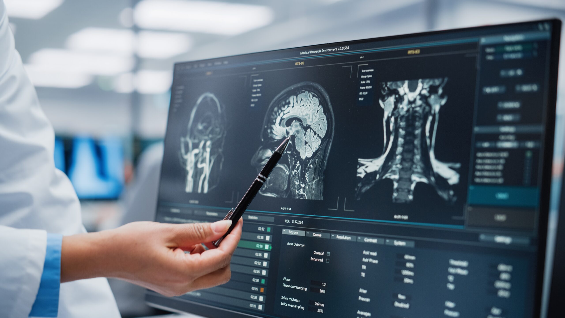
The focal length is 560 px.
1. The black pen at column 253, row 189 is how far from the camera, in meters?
0.569 m
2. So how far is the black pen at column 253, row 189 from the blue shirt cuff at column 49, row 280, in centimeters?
21.6 cm
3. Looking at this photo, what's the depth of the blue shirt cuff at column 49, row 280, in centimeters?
54.2 cm
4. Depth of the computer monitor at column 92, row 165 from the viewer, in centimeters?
242.4 cm
